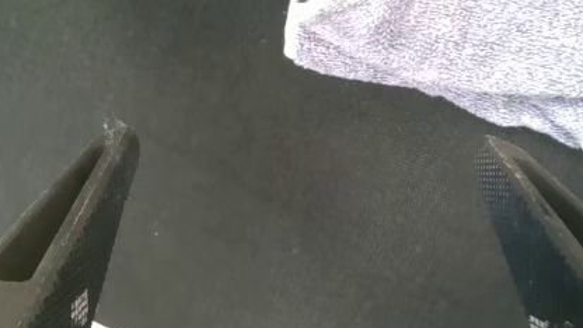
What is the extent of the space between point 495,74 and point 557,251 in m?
0.11

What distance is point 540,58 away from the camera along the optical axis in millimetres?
176

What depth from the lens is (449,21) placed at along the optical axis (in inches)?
6.81

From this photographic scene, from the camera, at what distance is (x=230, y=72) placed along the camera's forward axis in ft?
0.82

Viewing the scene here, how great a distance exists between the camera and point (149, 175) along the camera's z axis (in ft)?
0.89

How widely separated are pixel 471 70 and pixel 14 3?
9.95 inches

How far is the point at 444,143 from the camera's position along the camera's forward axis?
0.796ft

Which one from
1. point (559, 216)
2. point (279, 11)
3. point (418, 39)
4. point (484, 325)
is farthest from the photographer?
point (484, 325)

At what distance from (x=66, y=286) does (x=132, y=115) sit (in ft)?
0.65

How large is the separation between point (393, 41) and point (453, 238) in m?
0.13

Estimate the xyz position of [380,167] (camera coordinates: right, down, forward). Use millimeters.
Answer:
(48, 2, 250)

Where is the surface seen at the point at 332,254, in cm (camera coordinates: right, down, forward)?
(2.4, 5.2, 26.5)

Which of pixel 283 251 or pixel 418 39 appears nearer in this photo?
pixel 418 39

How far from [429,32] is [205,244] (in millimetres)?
177

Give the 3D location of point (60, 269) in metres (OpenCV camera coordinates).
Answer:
(-0.040, 0.018, 0.077)

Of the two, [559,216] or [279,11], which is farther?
[279,11]

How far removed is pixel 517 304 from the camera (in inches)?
10.14

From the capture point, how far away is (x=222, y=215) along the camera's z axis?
27.0 centimetres

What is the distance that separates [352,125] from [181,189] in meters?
0.11

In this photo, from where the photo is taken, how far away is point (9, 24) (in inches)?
10.32

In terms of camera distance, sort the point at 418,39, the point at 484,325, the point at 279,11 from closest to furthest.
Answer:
the point at 418,39 < the point at 279,11 < the point at 484,325

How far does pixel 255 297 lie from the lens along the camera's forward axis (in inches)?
10.99

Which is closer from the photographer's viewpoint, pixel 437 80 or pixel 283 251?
pixel 437 80
